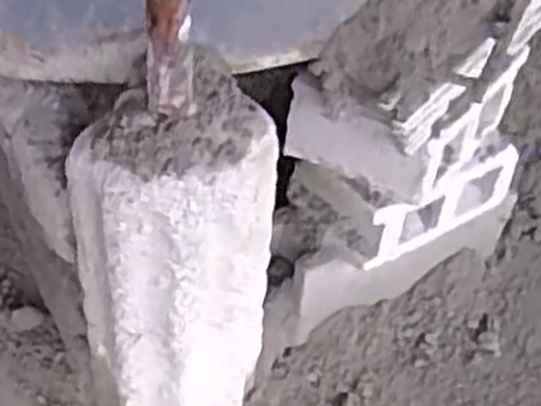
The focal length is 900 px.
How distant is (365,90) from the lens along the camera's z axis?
40.21 inches

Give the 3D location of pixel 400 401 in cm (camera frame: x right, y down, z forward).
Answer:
(18.4, 28.5, 130.3)

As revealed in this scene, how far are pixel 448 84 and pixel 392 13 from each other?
101 mm

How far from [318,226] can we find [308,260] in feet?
0.16

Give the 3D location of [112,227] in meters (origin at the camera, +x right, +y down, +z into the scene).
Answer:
(-0.156, 0.024, 0.873)

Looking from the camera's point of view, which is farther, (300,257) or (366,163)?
(300,257)

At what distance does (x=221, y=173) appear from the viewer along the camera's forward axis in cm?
86.3

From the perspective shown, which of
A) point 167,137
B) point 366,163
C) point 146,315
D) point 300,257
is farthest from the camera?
point 300,257

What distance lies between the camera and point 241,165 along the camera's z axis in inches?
34.47

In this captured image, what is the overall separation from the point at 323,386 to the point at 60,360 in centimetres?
37.9

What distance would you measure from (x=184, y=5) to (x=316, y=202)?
52.7cm

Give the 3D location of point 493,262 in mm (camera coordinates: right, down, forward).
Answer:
(351, 96, 1469)

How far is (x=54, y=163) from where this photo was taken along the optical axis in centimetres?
103.0

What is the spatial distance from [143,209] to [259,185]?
0.13 meters

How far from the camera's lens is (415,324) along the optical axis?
1377mm

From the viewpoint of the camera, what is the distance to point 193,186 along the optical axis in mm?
853

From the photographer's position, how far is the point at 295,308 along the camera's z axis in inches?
49.53

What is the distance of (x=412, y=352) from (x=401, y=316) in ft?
0.18

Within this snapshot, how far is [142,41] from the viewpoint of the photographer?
931mm

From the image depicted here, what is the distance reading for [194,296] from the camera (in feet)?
3.08

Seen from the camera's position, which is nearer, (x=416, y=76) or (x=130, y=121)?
(x=130, y=121)

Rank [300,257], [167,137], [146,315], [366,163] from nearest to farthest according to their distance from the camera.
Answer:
[167,137], [146,315], [366,163], [300,257]
